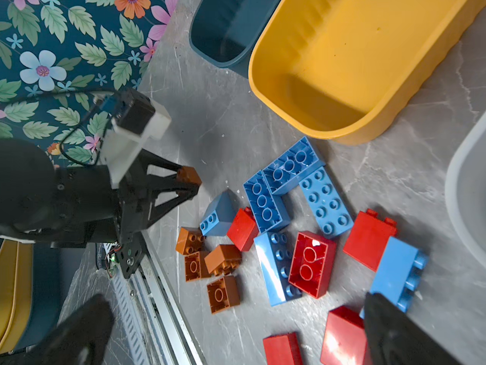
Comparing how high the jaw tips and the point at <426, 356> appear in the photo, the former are higher.
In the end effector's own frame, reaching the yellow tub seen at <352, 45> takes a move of 13.2cm to the right, 6.8cm up and 24.4cm forward.
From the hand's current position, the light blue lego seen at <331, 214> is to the right.
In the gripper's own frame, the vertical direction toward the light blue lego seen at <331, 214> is down.
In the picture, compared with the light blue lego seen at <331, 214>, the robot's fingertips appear lower.
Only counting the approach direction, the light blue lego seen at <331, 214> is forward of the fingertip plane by 14.2cm.
